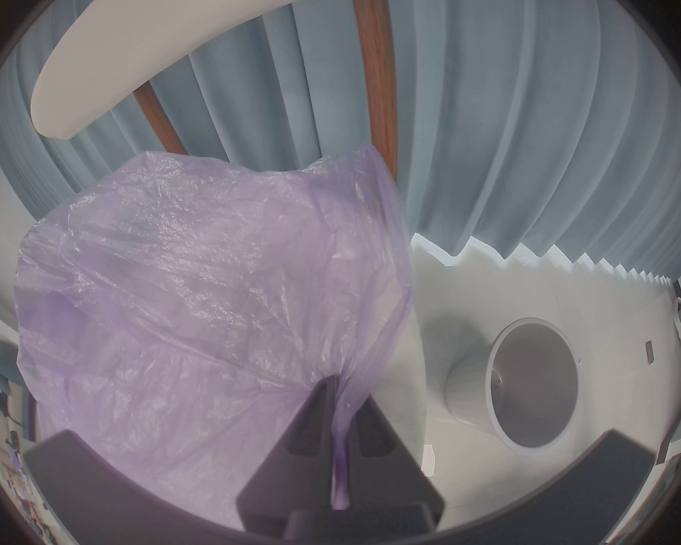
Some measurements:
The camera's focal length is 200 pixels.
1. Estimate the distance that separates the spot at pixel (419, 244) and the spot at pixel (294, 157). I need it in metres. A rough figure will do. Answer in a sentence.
The segment joining the spot at pixel (419, 244) and the spot at pixel (294, 157) has a length of 0.49 metres.
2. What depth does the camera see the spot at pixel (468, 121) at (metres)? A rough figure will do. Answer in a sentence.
The camera is separated from the spot at pixel (468, 121) by 0.31 metres.
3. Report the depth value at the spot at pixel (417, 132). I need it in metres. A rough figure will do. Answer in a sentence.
The spot at pixel (417, 132) has a depth from the camera of 0.30 metres.
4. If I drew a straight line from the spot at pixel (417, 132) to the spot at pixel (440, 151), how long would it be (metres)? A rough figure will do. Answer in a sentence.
Going straight from the spot at pixel (417, 132) to the spot at pixel (440, 151) covers 0.16 metres.
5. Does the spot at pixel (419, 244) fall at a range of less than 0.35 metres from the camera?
no
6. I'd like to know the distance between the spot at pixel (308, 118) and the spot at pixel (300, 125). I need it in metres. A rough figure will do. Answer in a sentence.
The direct distance between the spot at pixel (308, 118) and the spot at pixel (300, 125) works out to 0.02 metres.
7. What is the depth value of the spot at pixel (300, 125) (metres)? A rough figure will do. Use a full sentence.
The camera's distance to the spot at pixel (300, 125) comes out to 0.32 metres.
